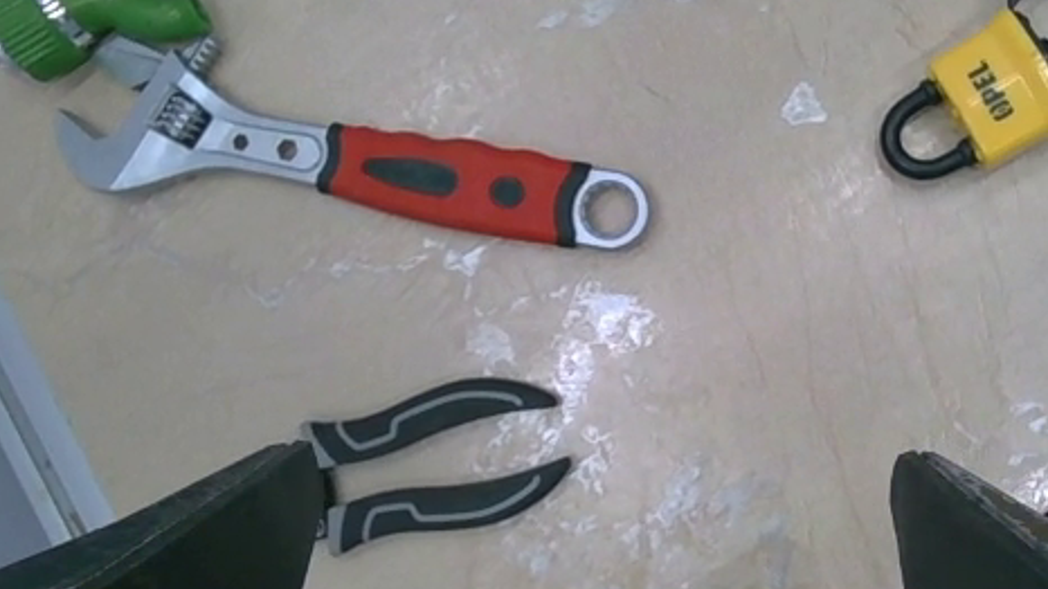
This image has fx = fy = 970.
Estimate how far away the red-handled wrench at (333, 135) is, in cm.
40.7
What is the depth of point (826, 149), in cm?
37.3
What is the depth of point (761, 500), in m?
0.38
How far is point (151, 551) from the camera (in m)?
0.10
